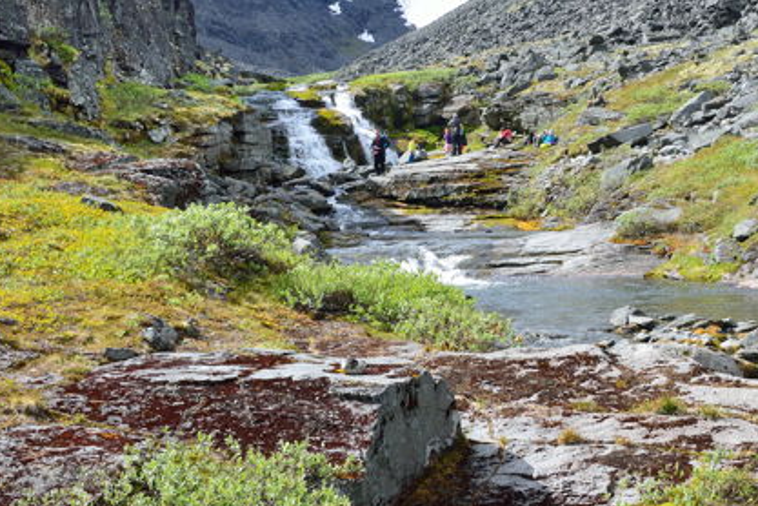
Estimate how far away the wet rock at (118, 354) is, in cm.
656.6
